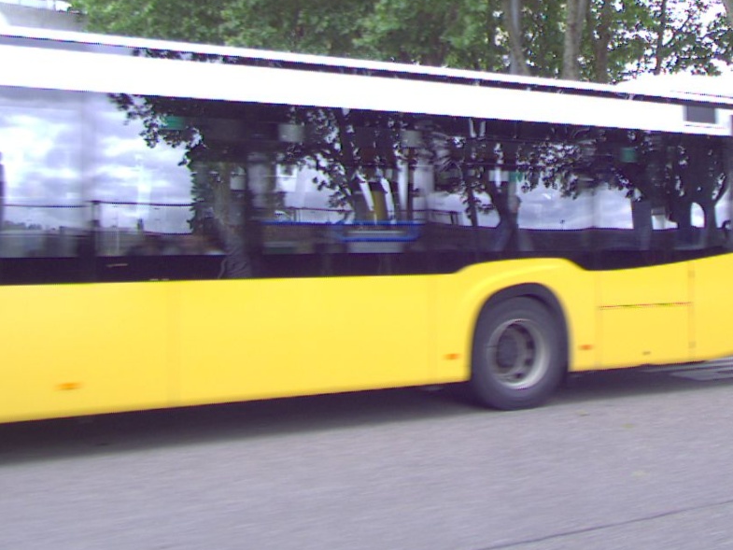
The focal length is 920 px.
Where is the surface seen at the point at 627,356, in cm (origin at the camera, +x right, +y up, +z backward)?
(245, -73, -846)

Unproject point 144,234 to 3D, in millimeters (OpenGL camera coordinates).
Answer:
(-2067, 372, -8914)

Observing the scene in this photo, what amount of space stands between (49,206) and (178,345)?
2.74 metres

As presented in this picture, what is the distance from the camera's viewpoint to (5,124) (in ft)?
27.4

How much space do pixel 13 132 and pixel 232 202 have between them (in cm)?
229

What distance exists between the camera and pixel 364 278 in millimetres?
7351

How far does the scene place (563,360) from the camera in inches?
324

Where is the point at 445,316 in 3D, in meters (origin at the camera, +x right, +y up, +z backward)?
(0.67, -0.33, -7.66)

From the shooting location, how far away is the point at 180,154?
9236 millimetres

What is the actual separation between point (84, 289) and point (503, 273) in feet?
11.1

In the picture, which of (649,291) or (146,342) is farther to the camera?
(649,291)

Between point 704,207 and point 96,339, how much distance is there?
19.2 feet

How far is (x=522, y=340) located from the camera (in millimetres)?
8311

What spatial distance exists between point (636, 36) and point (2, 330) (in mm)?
29995

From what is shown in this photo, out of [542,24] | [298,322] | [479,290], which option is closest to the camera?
[298,322]

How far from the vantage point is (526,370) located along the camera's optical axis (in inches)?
316

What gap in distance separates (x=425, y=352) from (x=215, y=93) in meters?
2.58

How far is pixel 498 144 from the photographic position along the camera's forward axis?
981 cm

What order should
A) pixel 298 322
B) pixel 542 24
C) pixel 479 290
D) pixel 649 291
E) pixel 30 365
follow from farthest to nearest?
pixel 542 24 → pixel 649 291 → pixel 479 290 → pixel 298 322 → pixel 30 365

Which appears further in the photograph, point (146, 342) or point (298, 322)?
point (298, 322)

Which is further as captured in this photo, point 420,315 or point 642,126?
point 642,126

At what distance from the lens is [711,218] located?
900 centimetres

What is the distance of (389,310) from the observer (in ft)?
24.5
